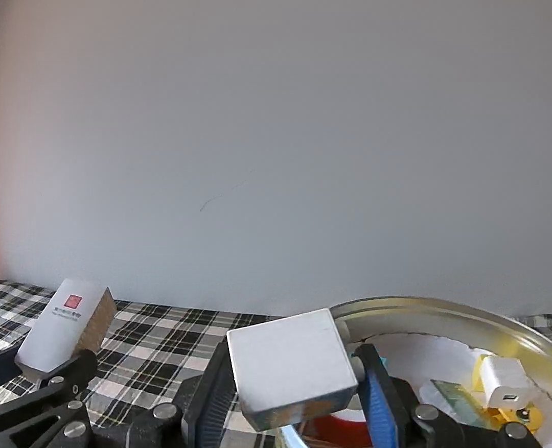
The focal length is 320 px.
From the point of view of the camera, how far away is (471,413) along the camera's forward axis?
0.158 metres

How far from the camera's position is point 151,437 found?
5.7 centimetres

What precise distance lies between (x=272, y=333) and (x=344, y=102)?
317 mm

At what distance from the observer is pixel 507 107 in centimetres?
31.2

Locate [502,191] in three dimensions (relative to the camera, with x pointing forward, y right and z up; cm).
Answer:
(33.5, 29.4, 5.5)

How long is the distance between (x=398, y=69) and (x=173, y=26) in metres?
0.297

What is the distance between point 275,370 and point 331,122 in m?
0.318

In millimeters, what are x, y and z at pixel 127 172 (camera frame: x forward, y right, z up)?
(399, -205, 77)

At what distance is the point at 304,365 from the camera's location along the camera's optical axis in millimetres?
90

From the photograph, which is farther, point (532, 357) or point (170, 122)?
point (170, 122)

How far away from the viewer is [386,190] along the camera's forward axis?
359 mm

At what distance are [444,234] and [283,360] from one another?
34.0 centimetres

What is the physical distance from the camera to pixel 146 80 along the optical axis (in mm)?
373

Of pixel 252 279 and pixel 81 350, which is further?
pixel 252 279

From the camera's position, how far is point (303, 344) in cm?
9.6

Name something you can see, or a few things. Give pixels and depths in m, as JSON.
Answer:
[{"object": "white charger", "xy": [507, 380], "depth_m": 0.163}, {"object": "small white box", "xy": [290, 360], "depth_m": 0.092}]

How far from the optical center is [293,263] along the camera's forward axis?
38.9 cm

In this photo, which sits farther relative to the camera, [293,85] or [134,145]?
[134,145]
